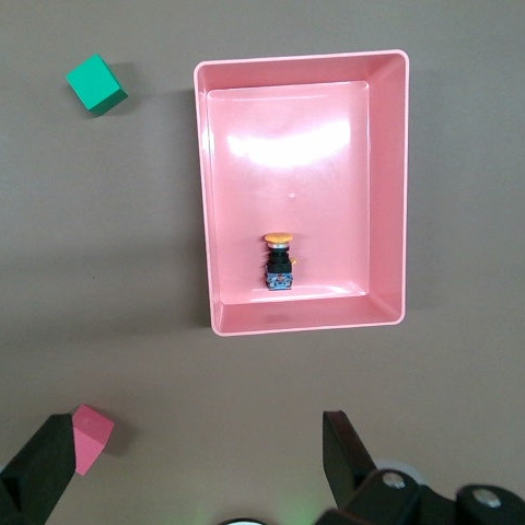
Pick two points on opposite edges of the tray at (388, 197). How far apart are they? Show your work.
Real size ≈ 32.0 cm
Edge pixels: (299, 57), (317, 328)
Size in pixels = √((317 − 299)² + (328 − 57)²) = 272 px
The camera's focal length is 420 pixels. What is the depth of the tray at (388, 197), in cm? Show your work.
Depth = focal length × real size ÷ size in pixels = 420 × 32.0 ÷ 272 = 49.4 cm
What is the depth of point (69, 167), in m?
0.577
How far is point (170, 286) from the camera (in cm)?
61.2
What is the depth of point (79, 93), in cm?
51.4
